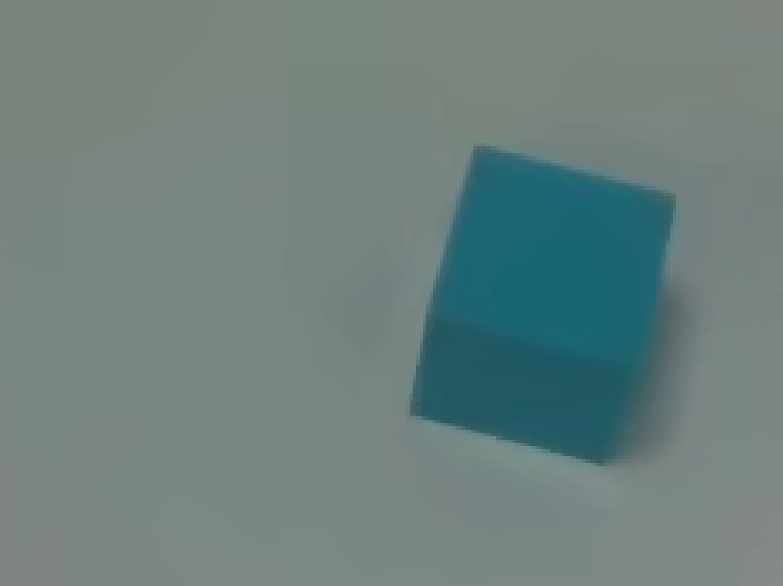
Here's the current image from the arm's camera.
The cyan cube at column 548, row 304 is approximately 4.2 centimetres in width.
